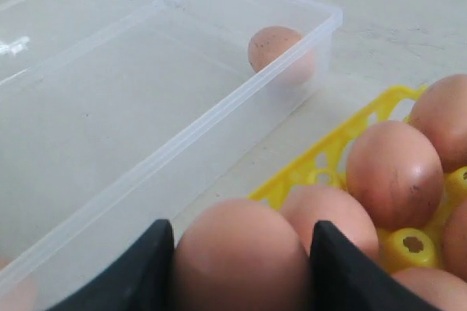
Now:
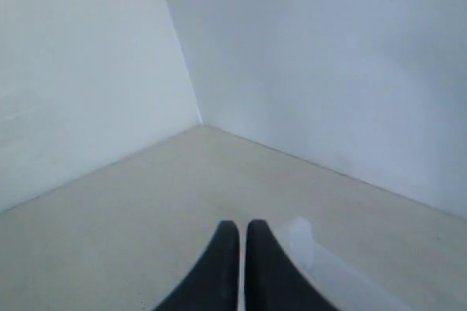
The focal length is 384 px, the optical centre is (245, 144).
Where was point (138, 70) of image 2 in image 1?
out of view
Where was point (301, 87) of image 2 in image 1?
out of view
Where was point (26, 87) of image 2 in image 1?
out of view
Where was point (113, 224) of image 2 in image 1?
out of view
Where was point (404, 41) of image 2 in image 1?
out of view
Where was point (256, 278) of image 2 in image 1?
on the gripper
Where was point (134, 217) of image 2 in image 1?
out of view
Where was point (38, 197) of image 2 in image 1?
out of view
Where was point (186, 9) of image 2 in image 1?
out of view
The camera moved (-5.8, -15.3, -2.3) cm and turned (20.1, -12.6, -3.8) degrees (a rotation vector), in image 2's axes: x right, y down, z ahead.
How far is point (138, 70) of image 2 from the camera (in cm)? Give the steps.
In image 1: out of view, so can't triangulate
Estimated depth ≈ 90.6 cm
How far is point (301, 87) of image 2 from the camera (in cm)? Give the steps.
In image 1: out of view, so can't triangulate
Estimated depth ≈ 66.4 cm
